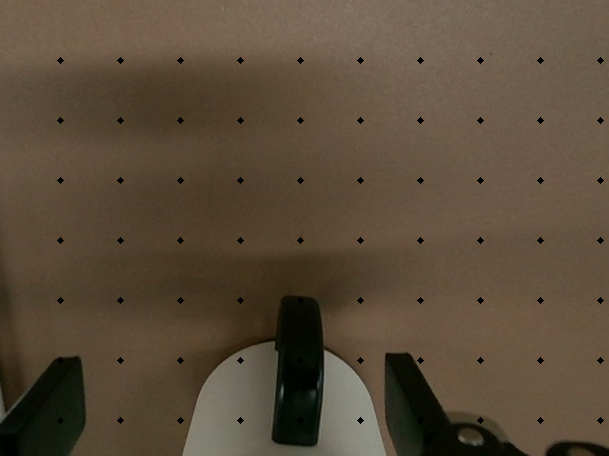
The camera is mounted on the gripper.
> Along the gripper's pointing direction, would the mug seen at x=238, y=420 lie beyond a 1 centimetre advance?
yes
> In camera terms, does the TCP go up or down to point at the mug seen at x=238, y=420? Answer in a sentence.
Go down.
